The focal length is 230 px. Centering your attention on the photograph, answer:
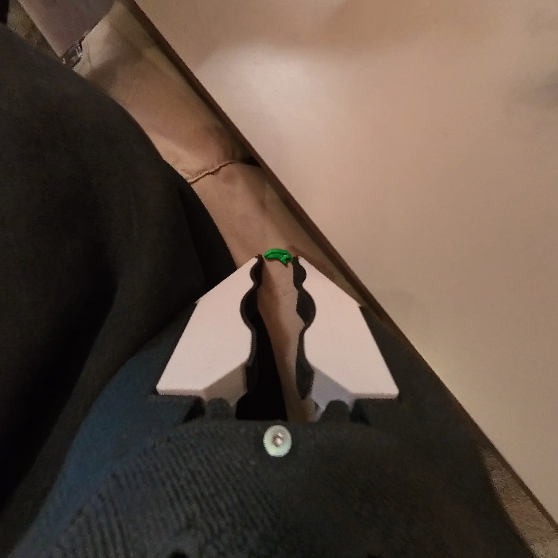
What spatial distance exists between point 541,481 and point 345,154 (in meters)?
0.15

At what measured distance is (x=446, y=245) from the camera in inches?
3.65

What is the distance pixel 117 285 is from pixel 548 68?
0.17m

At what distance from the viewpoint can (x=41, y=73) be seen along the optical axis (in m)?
0.09

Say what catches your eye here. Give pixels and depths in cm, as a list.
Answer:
- black garment [75,241]: 8.1 cm

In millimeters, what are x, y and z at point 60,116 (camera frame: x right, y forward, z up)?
(-79, 84, 59)

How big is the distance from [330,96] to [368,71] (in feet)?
0.05

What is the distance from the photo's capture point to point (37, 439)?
6.9 cm

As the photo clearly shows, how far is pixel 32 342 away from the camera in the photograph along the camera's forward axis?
69mm

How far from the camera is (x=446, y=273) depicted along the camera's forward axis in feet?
0.31

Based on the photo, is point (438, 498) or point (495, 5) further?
point (495, 5)

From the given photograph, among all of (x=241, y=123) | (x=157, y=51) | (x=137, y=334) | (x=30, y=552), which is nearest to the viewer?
(x=30, y=552)

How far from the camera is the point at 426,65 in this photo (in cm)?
9.0

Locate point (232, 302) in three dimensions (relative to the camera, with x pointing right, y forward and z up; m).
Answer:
(-0.019, 0.095, -0.009)

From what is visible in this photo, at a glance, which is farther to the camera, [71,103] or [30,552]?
[71,103]

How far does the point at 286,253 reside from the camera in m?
0.15

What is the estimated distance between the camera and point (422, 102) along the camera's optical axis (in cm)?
9.1

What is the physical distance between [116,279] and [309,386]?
0.08 metres
